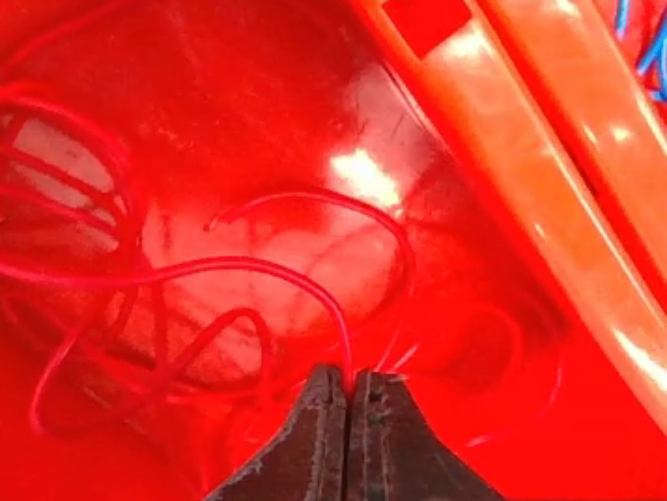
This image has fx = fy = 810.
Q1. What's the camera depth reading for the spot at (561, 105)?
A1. 0.090 meters

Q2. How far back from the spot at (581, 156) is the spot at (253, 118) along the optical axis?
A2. 0.067 meters

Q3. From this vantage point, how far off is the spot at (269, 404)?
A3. 0.194 meters

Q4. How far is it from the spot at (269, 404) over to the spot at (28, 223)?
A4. 0.069 meters

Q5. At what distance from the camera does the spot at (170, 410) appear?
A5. 0.192 meters

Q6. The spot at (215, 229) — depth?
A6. 0.171 meters

